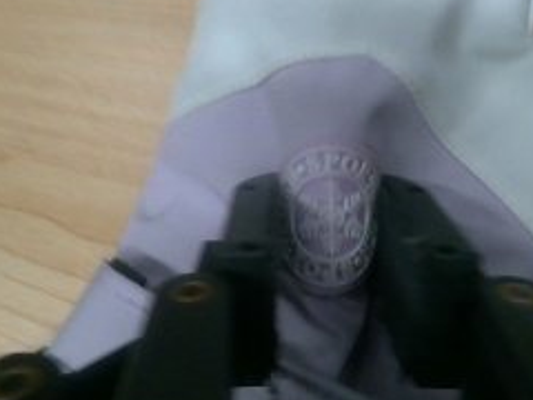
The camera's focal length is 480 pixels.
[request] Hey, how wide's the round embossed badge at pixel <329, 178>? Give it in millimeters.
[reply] 17 mm
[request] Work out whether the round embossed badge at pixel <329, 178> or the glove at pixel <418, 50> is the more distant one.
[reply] the glove
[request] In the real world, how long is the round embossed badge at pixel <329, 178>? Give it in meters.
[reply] 0.029 m
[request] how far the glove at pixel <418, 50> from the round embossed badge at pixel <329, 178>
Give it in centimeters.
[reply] 5.1 cm
